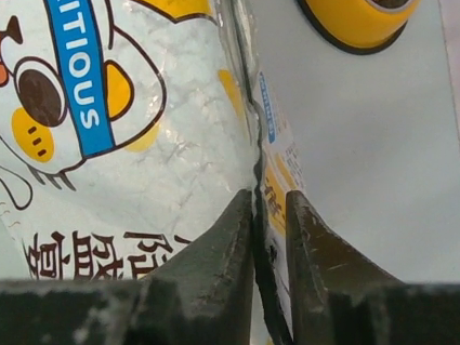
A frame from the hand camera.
Input: Quick one: fingertip distance to the yellow double bowl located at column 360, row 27?
Output: 0.394 m.
